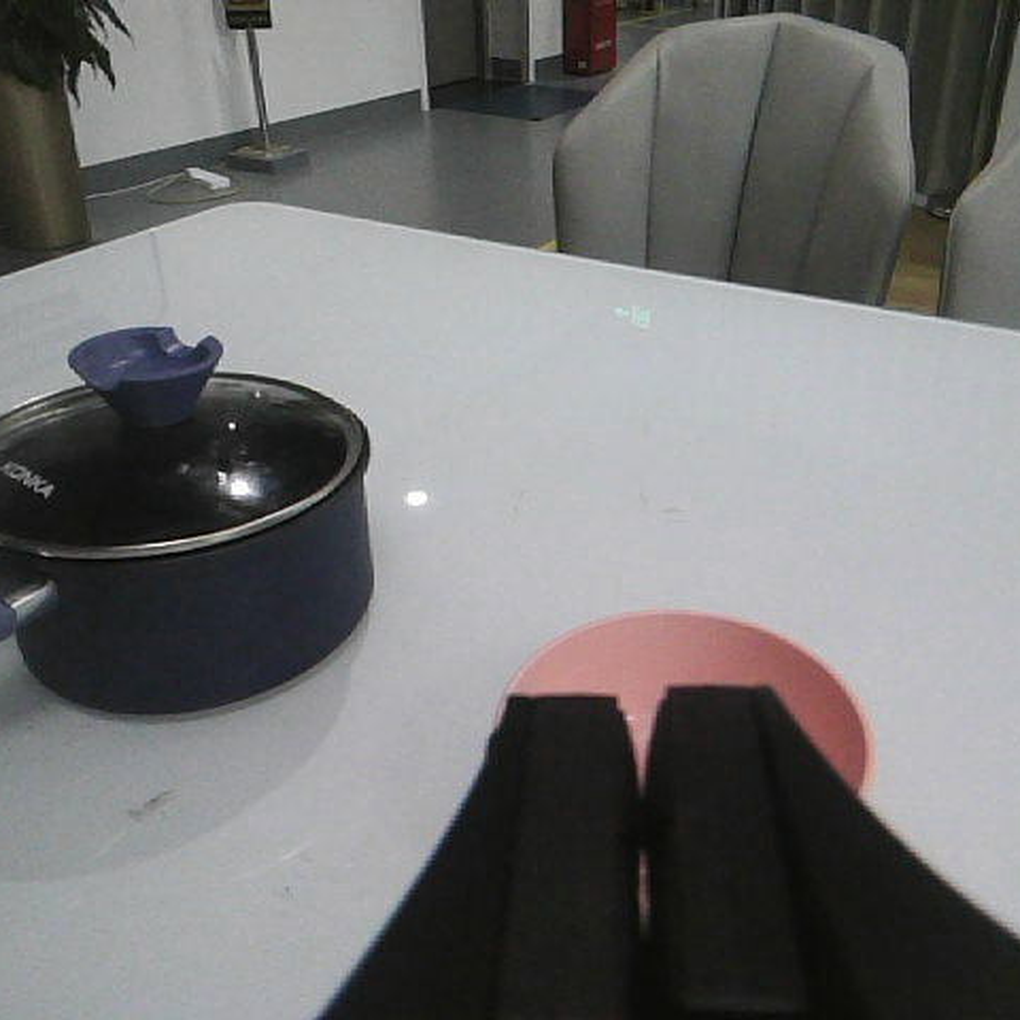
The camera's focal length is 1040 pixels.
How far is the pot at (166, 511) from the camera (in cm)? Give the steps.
Real size ≈ 16.9 cm
Opposite edges: (157, 328), (157, 712)
Size in pixels = 712 - 328 = 384 px
Depth = focal length * real size / size in pixels = 1040 * 16.9 / 384 = 45.8 cm
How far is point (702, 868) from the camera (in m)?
0.085
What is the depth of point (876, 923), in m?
0.072
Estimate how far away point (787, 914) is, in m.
0.080
